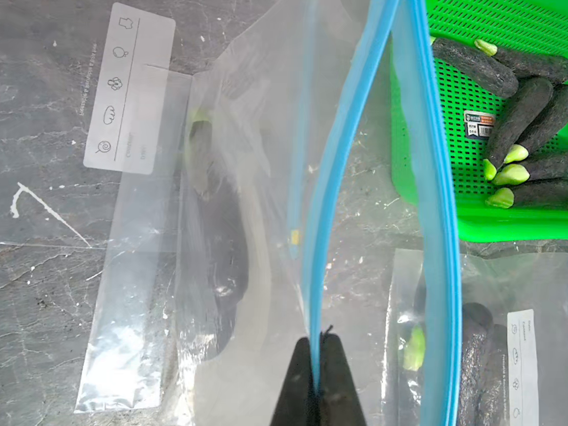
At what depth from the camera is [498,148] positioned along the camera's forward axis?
38.8 centimetres

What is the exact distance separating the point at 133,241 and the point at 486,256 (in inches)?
15.53

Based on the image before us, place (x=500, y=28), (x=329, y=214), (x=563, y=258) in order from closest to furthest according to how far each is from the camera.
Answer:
(x=329, y=214), (x=500, y=28), (x=563, y=258)

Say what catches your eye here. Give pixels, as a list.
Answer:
- clear zip-top bag [279,60]

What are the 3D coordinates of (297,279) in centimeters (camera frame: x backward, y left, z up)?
(-7.1, -0.3, -1.2)

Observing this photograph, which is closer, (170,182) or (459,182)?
(170,182)

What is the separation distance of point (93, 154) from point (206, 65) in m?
0.123

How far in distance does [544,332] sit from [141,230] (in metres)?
0.497

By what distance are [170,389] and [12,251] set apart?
159mm

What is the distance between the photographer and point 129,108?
309 millimetres

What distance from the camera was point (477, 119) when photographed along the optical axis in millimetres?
414

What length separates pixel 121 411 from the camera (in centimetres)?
30.6

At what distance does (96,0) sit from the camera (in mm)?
303

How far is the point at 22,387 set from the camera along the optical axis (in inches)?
11.37

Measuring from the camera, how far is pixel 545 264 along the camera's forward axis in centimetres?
44.3

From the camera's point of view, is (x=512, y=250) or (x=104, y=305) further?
(x=512, y=250)

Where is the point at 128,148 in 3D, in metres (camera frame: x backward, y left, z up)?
(-0.309, 0.133, 0.054)

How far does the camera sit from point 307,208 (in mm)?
74
